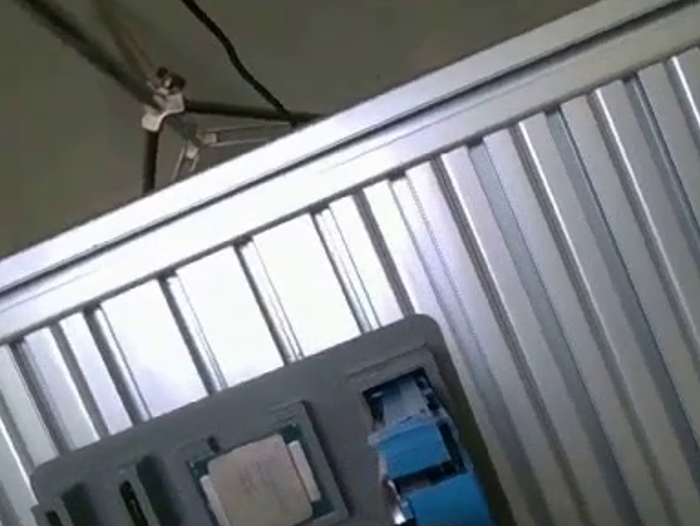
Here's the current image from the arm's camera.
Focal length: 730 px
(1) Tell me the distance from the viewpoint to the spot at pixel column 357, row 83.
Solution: I'd estimate 117.1 cm.
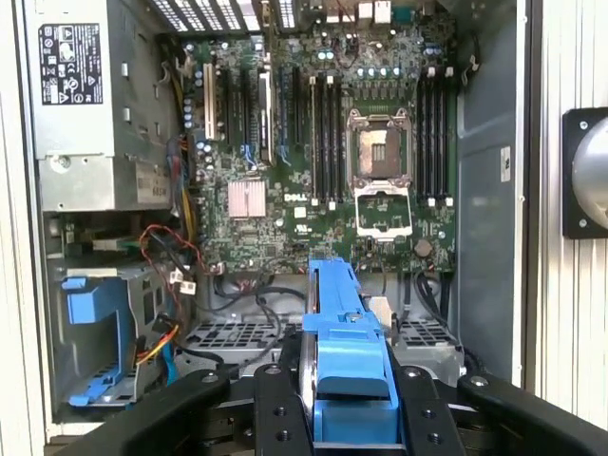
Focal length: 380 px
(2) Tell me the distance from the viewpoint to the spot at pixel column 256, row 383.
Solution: I'd estimate 10.5 cm.
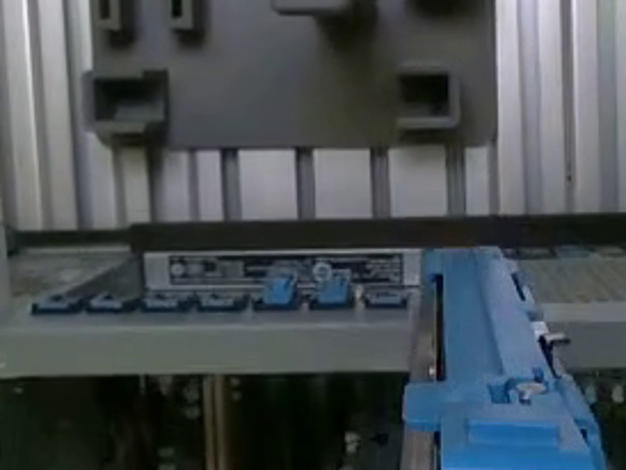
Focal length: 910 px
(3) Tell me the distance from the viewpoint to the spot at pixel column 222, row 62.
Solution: I'd estimate 46.1 cm.
